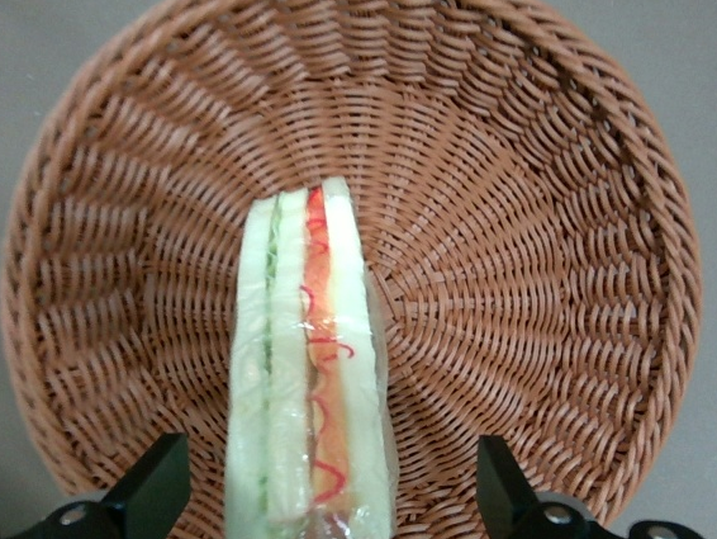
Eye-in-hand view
Compute the norm of the vector from point <120, 379> to point <625, 202>. (in cm)
24.5 centimetres
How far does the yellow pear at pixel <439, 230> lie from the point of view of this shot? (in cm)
No yellow pear in view, so I can't say.
Taking depth into account, what's the distance between the round reddish-brown wicker basket at pixel <536, 230> and point <678, 62>? (in cm)
12.0 centimetres
